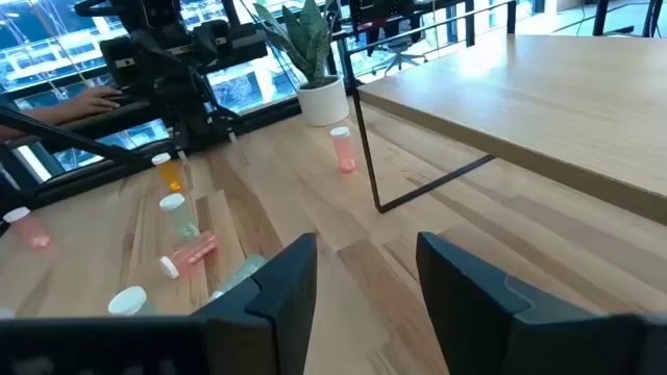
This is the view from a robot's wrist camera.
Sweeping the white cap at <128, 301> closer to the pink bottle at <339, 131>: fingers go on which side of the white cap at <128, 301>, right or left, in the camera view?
left
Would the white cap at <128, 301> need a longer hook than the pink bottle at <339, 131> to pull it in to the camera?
no
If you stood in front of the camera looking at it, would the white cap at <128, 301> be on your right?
yes
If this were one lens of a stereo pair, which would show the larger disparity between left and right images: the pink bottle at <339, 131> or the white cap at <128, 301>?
the white cap
